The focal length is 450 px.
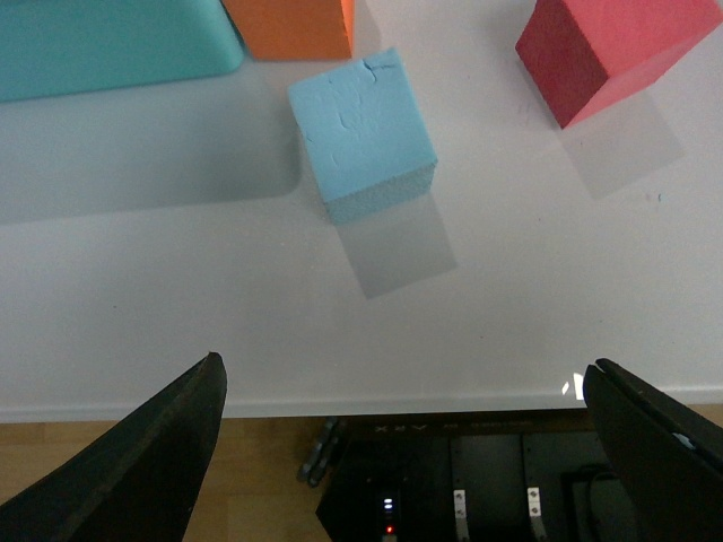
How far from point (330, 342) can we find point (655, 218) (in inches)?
7.93

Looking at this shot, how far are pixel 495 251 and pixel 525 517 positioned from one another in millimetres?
777

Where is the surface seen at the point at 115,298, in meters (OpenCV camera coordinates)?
(-0.150, 0.013, 0.274)

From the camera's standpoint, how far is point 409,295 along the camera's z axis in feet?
0.858

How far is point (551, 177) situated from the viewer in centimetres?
26.3

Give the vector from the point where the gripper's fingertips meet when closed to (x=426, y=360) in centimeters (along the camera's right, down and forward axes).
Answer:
(2.9, 2.6, 15.6)

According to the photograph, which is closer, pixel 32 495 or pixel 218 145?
pixel 32 495

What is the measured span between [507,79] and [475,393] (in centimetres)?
18.7

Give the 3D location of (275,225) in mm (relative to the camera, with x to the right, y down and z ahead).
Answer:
(-51, -31, 270)

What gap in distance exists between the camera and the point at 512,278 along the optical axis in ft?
0.849

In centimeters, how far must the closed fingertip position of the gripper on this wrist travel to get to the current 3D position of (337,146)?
13.8

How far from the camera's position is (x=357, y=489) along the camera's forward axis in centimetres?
88.0

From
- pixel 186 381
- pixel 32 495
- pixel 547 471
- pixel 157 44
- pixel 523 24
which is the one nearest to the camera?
pixel 32 495

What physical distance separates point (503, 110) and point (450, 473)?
76.6 cm

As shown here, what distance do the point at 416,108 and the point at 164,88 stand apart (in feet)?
0.563

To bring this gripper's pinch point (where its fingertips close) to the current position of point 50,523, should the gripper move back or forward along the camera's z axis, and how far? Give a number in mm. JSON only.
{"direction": "back", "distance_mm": 45}

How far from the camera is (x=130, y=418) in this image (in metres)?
0.077

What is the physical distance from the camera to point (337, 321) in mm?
263

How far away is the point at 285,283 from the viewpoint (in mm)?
267

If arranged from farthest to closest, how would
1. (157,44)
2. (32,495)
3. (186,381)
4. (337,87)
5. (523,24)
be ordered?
(523,24)
(157,44)
(337,87)
(186,381)
(32,495)

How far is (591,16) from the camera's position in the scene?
0.681 feet

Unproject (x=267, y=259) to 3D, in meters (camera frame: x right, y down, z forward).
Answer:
(-0.056, -0.011, 0.269)

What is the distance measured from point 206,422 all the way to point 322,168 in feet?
0.475

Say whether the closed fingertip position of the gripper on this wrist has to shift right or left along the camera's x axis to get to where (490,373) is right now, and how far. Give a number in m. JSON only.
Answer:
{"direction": "right", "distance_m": 0.065}

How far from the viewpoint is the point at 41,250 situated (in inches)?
11.02

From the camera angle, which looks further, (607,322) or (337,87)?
(607,322)
